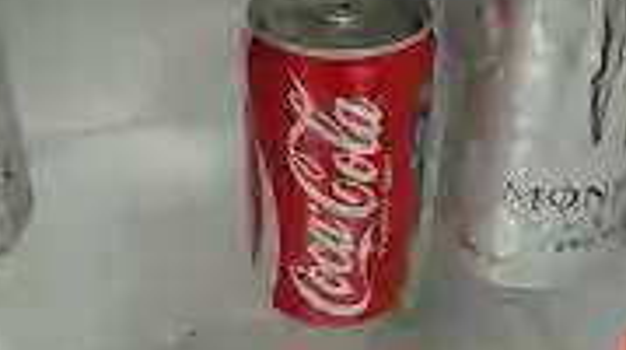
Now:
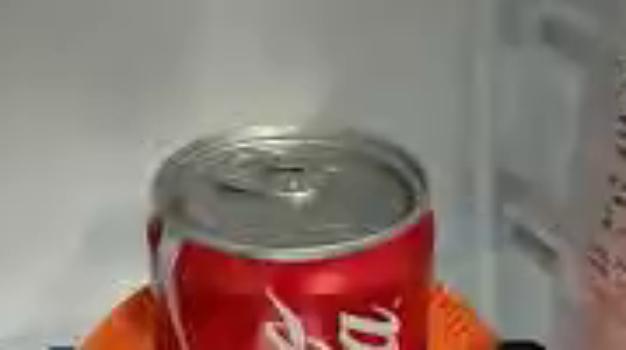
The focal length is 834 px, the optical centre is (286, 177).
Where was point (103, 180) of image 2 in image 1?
[137, 14]
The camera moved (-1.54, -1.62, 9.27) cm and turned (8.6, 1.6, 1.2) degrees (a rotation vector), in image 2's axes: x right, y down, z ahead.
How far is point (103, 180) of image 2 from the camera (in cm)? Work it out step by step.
Match in image 1: (137, 14)
Lens distortion: small
Without the rotation = (137, 14) rotated by (-8.6, -1.6, -1.2) degrees = (114, 144)
Parallax in y = 144 - 180 = -36 px
Pixels from centre = 144 - 177 = -33 px
Depth = (focal length · move down - pixels from centre · move ahead) / parallax = (834 · (-1.62) - (-33) · 9.27) / (-36) = (-1351.08 - (-305.91)) / (-36) = -1045.17 / (-36) = 29.0 cm
